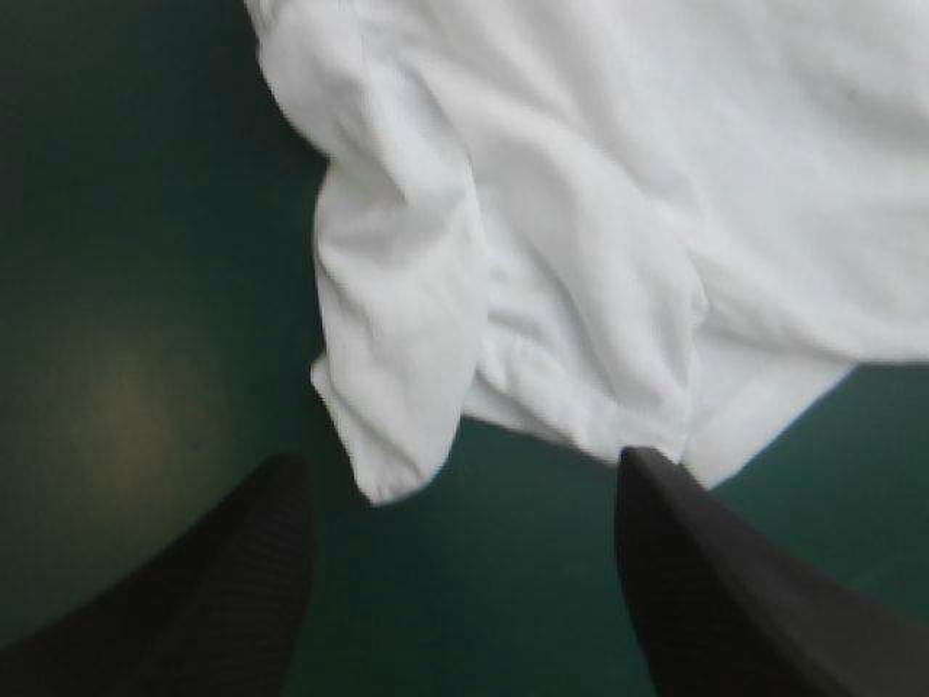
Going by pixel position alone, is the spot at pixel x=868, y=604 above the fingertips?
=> No.
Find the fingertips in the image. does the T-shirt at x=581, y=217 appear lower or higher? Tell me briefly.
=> In the image, the T-shirt at x=581, y=217 appears higher than the fingertips.
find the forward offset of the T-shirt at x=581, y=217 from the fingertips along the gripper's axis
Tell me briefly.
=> Still 0.136 meters.
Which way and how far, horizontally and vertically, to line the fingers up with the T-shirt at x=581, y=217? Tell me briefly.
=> Approximately 0.041 meters to the right and 0.017 meters up.
